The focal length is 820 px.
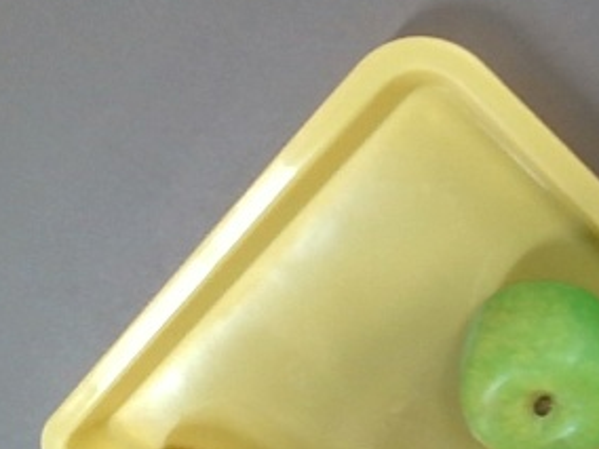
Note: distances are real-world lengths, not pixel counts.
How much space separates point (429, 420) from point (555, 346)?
124 mm

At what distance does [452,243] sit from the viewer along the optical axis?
39.0 cm

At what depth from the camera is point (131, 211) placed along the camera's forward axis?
0.437 meters

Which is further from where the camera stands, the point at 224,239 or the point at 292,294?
the point at 292,294

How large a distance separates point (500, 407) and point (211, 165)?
0.600ft

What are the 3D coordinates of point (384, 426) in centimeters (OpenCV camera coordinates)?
(4.6, 11.0, 43.9)

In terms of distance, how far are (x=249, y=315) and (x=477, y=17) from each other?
0.625 feet

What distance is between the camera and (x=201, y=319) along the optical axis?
1.455 feet

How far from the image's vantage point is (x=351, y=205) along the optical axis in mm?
397

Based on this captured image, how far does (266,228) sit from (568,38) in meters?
0.163

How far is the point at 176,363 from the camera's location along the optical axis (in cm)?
45.9

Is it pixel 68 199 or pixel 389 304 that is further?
pixel 68 199

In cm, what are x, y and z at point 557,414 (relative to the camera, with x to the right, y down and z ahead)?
(10.8, 8.0, 32.8)

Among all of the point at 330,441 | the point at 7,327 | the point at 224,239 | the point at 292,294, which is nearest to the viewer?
the point at 224,239

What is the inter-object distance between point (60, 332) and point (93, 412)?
0.050 meters

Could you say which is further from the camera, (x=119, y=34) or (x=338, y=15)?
(x=119, y=34)

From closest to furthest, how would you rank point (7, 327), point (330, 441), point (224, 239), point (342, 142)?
point (342, 142) < point (224, 239) < point (330, 441) < point (7, 327)

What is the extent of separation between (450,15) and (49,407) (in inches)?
12.56

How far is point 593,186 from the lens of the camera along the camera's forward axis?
329 millimetres

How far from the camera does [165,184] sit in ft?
1.396

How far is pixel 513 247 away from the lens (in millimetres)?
381

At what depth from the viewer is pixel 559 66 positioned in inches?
13.75

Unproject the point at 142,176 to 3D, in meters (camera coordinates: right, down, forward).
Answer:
(-0.076, -0.023, 0.428)
